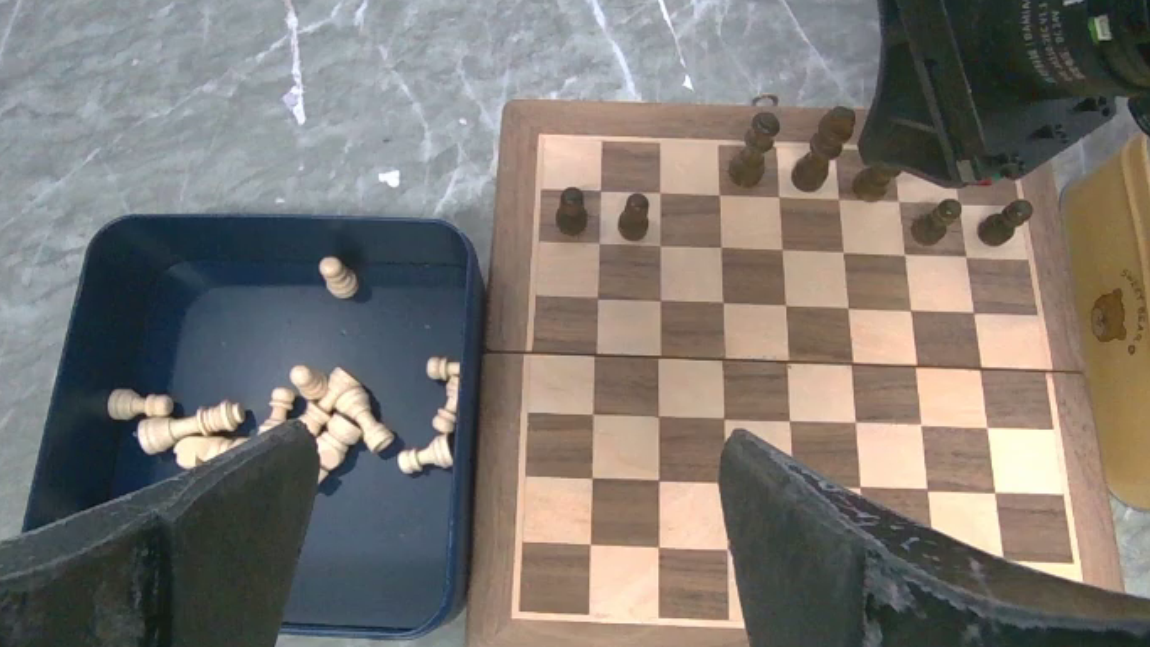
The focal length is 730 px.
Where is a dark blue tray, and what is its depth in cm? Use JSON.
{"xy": [207, 307], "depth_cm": 38.9}
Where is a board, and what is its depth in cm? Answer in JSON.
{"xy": [771, 322], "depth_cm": 35.4}
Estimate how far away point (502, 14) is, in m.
0.440
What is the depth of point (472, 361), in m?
0.331
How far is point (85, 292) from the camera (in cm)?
33.6
